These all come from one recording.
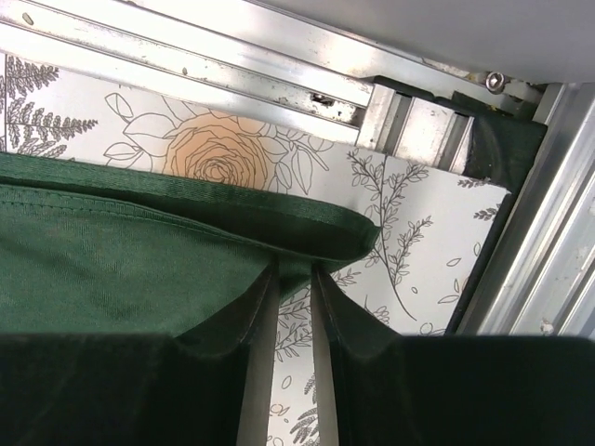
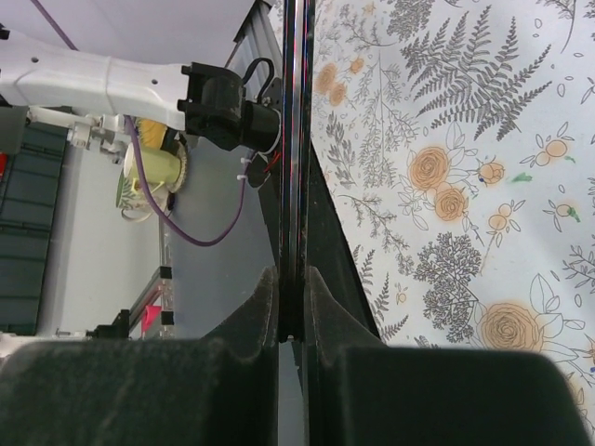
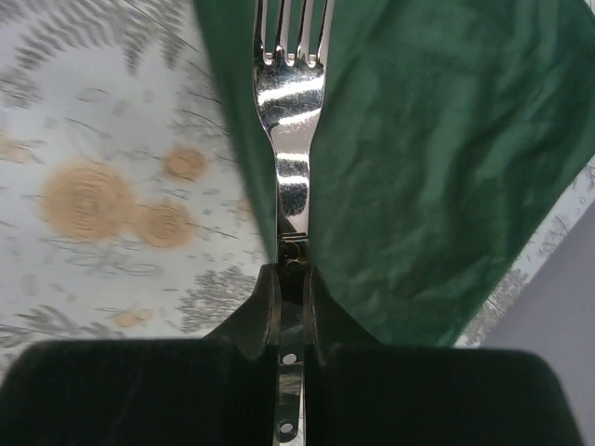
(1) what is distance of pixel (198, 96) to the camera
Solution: roughly 19.5 cm
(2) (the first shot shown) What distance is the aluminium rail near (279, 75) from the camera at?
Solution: roughly 14.6 cm
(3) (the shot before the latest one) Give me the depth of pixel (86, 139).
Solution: roughly 95.8 cm
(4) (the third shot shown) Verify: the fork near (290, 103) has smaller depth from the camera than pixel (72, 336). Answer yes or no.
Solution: yes
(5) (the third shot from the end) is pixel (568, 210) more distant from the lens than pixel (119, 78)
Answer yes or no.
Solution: yes
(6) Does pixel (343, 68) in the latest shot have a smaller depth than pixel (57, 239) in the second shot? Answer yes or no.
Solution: yes
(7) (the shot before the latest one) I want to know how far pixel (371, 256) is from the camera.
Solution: roughly 35.9 cm
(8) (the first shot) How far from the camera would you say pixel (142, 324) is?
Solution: roughly 15.3 cm
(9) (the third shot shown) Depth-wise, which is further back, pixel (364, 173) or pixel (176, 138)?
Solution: pixel (364, 173)
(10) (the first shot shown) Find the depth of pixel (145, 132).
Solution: roughly 13.2 cm
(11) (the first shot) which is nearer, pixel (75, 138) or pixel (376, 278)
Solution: pixel (75, 138)
